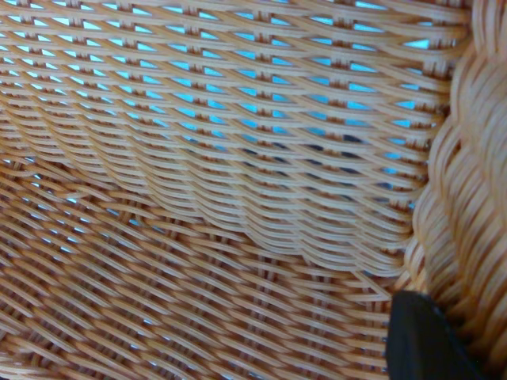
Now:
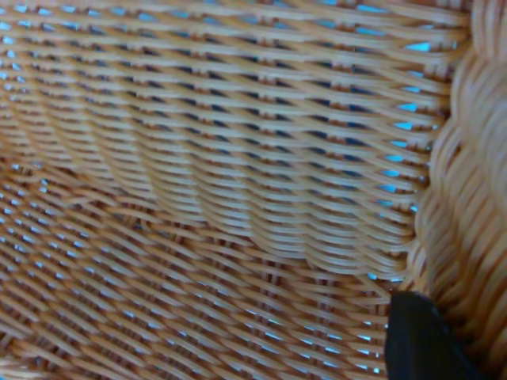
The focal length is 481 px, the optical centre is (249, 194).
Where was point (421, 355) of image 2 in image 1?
on the gripper
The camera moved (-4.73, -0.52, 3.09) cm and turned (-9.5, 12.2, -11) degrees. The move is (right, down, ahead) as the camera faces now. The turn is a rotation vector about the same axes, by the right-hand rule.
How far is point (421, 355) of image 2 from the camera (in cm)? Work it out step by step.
In image 1: it moves with the camera, so can't triangulate
Depth by eye ≈ 9.3 cm
